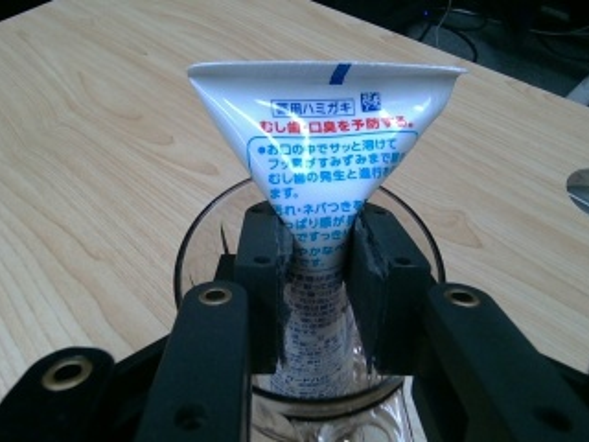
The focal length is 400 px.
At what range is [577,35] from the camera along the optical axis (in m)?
1.523

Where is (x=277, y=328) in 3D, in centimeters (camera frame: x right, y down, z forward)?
(-0.3, 2.1, 7.8)

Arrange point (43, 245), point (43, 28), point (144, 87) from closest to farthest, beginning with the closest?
point (43, 245) < point (144, 87) < point (43, 28)

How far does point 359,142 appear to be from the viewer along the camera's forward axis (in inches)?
3.57

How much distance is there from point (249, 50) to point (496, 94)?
21.6 cm

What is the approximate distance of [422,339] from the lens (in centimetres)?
7.7

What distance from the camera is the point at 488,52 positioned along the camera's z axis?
4.880 feet

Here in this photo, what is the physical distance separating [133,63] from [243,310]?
35.8 cm

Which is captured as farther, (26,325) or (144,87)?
(144,87)

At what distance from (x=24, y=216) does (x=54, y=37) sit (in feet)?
0.764

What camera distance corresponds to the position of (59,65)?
0.357m

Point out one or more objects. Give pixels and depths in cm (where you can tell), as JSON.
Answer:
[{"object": "white toothpaste tube", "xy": [326, 161], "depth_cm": 9.1}, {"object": "clear glass cup", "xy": [201, 244]}]

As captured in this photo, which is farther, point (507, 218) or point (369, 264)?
point (507, 218)

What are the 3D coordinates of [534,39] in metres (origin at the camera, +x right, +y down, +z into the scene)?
(0.911, -0.688, 1.536)

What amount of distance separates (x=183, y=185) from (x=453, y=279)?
0.179 meters

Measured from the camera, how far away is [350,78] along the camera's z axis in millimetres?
88

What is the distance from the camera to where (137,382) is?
6.5 cm

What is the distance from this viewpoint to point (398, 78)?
89 mm
